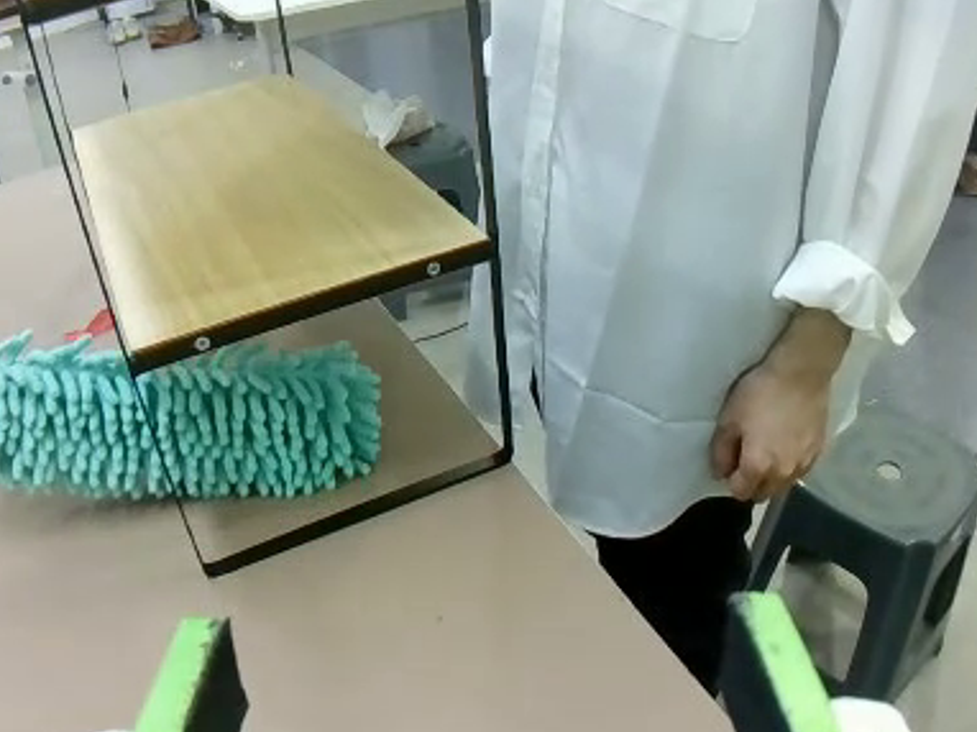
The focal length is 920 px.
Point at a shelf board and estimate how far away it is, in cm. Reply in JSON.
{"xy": [246, 213], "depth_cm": 55.3}
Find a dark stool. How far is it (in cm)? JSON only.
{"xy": [888, 505], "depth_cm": 109.9}
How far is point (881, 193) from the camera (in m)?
0.529
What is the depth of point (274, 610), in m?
0.504
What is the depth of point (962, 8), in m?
0.454
